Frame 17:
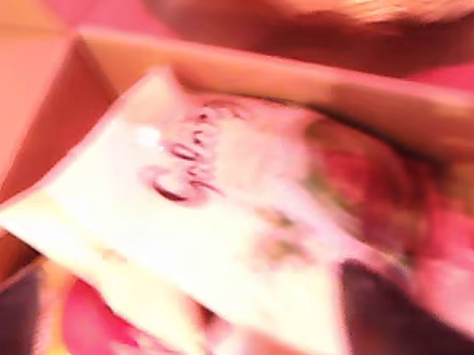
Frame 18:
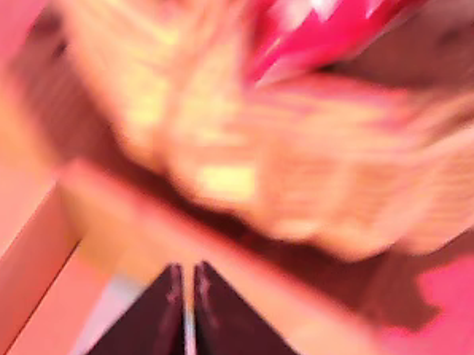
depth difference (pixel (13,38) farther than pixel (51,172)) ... 0.096 m
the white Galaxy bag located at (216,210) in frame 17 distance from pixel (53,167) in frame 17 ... 0.102 m
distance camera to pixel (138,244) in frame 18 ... 0.274 m
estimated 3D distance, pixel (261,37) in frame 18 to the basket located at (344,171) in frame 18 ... 0.053 m
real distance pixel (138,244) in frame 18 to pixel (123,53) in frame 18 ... 0.078 m
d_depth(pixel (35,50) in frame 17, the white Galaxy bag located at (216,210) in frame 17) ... 0.071 m
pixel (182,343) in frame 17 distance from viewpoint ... 0.226 m
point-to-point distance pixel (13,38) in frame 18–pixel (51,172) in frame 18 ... 0.127 m
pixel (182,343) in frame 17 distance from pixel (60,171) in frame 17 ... 0.069 m
